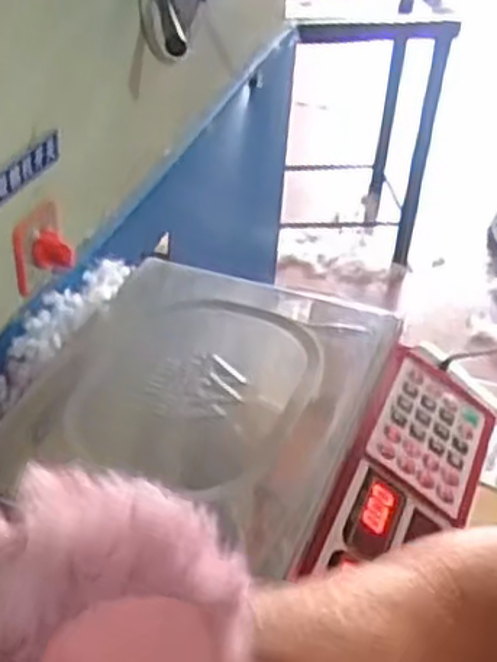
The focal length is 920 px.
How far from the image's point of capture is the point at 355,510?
63.8 cm

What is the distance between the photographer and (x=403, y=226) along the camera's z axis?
179.9 centimetres

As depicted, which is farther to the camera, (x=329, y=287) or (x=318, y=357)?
(x=329, y=287)

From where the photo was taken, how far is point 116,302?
76.3cm

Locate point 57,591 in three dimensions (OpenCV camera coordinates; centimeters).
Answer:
(-3.4, 4.6, 16.1)

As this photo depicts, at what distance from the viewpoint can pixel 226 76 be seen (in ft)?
3.508

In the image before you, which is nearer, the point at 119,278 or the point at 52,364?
the point at 52,364

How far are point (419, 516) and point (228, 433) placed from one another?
5.74 inches

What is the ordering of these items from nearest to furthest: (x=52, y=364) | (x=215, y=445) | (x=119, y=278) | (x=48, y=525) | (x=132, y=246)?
(x=48, y=525) → (x=215, y=445) → (x=52, y=364) → (x=119, y=278) → (x=132, y=246)

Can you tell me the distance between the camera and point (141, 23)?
82.3cm

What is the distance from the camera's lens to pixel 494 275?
5.843ft

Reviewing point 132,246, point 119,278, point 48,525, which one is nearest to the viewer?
point 48,525

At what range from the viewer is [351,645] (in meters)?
0.238

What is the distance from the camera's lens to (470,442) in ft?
2.425

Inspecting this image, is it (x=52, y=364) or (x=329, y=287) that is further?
(x=329, y=287)

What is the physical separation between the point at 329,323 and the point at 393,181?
1.158m

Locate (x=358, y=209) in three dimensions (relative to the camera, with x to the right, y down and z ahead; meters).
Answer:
(0.238, -0.269, 2.065)

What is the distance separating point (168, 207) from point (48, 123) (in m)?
0.902

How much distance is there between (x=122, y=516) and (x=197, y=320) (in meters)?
0.577

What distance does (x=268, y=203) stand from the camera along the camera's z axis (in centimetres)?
165.0

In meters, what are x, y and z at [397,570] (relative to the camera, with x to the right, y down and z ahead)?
(0.041, 0.066, 0.269)

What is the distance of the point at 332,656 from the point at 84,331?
1.714ft

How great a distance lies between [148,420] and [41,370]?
0.103 m
